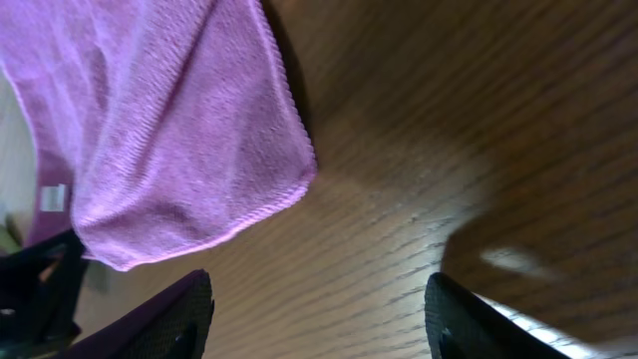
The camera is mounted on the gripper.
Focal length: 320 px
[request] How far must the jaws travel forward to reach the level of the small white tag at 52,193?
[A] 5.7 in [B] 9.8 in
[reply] [A] 5.7 in
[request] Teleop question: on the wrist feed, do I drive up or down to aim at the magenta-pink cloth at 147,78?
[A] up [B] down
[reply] [A] up
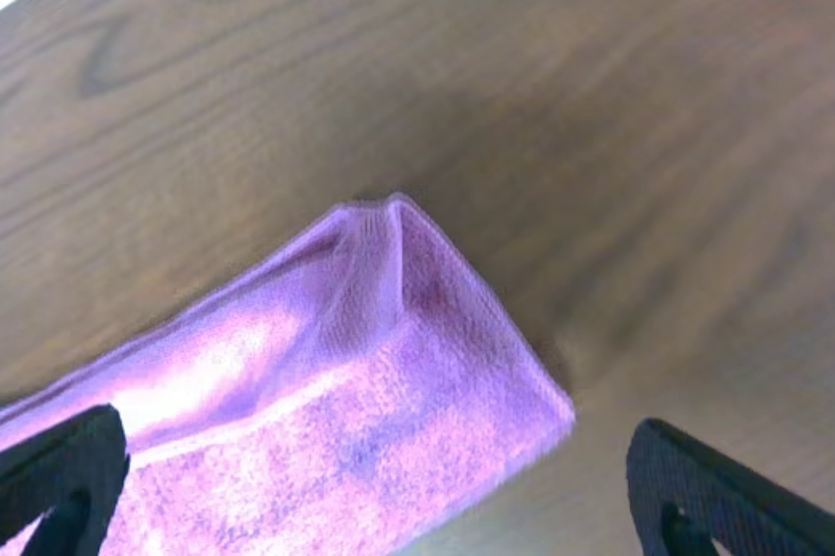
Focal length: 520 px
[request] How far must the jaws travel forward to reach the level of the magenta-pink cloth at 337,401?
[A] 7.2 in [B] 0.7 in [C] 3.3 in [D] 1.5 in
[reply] [C] 3.3 in
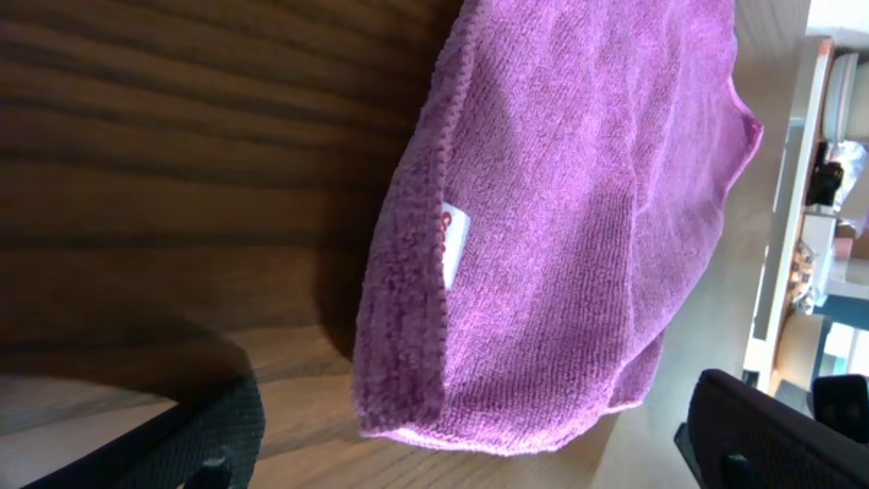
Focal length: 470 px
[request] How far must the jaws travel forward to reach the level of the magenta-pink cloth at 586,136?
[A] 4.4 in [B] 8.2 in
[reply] [A] 4.4 in
